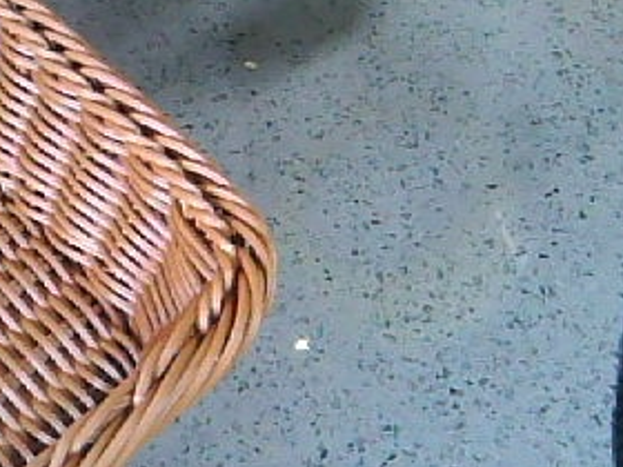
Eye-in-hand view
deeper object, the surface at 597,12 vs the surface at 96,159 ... The surface at 597,12
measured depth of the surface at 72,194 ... 32.9 cm
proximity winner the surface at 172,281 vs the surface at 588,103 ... The surface at 172,281
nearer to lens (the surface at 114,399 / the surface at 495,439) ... The surface at 114,399
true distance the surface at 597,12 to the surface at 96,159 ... 19.4 cm
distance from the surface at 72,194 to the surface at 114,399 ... 8.8 cm
